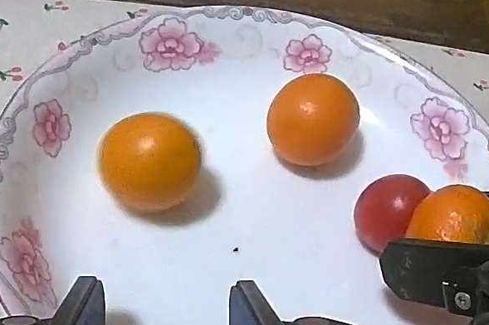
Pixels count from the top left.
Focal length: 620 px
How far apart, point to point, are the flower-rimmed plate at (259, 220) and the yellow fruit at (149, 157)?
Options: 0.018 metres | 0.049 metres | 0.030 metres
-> 0.049 metres
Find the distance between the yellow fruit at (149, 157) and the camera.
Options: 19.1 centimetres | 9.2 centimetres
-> 19.1 centimetres
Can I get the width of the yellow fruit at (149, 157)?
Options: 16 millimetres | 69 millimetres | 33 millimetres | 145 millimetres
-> 33 millimetres
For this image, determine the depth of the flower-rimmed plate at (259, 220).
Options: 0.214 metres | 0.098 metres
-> 0.214 metres
